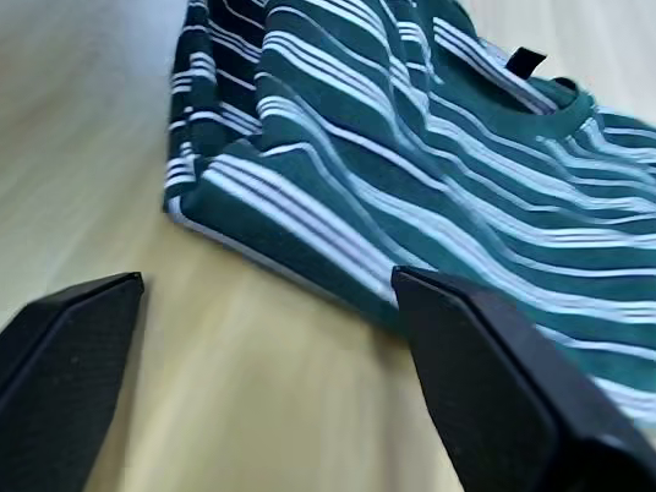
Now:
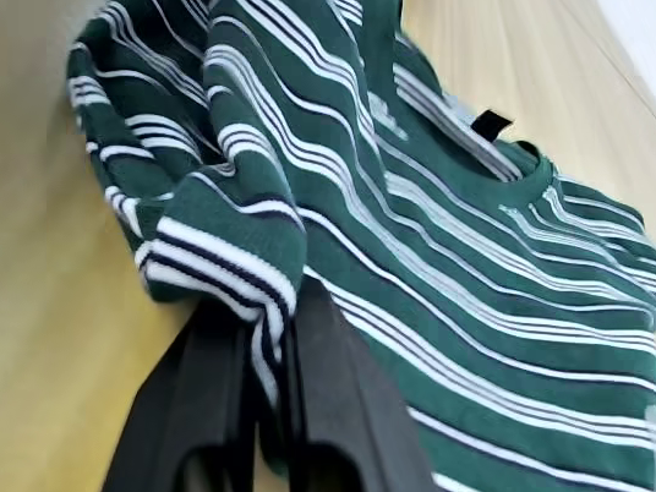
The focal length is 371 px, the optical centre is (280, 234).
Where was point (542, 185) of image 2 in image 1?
[581, 117]
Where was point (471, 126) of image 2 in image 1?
[506, 66]
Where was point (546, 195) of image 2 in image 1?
[585, 127]
